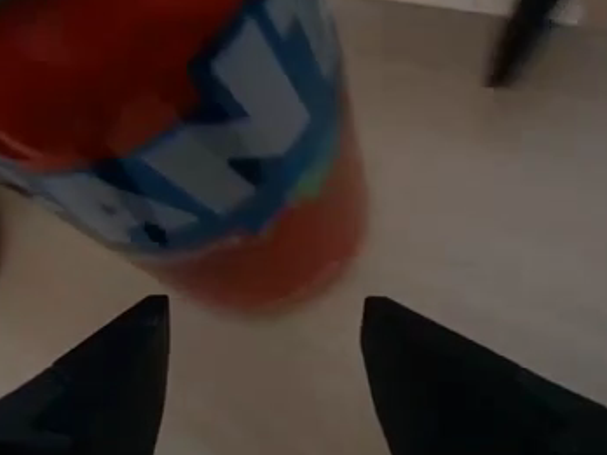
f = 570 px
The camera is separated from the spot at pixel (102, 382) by 6.6 centimeters.
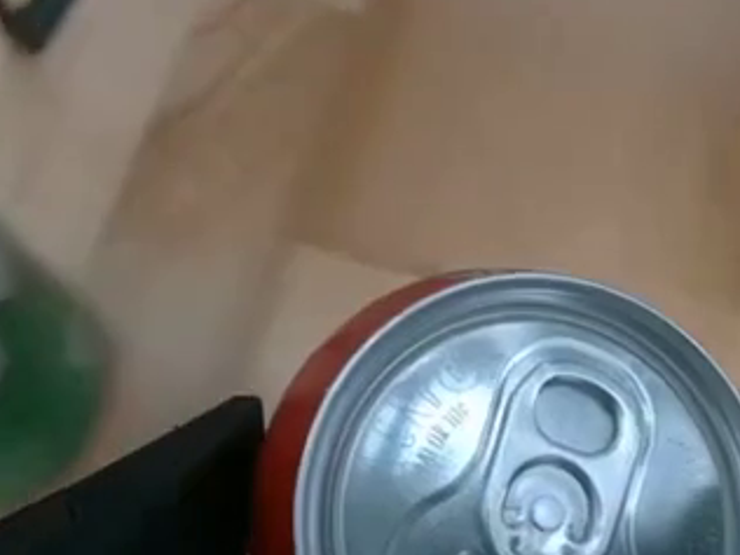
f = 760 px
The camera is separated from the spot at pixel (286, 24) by 23.2 centimeters.
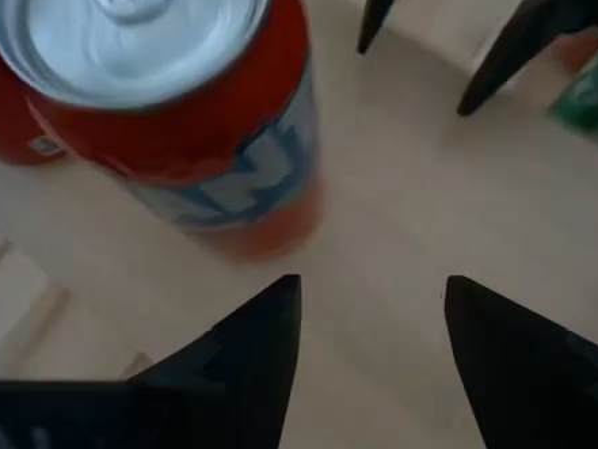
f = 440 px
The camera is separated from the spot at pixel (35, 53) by 8.7 centimeters.
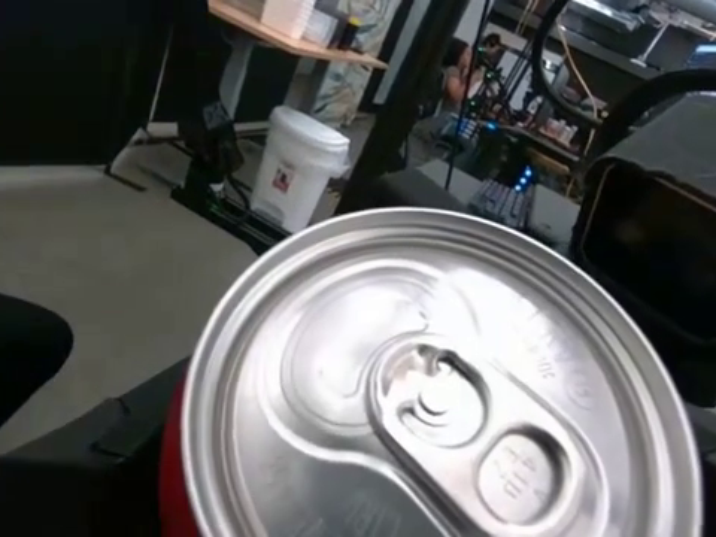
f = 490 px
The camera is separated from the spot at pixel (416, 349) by 6.9 centimeters.
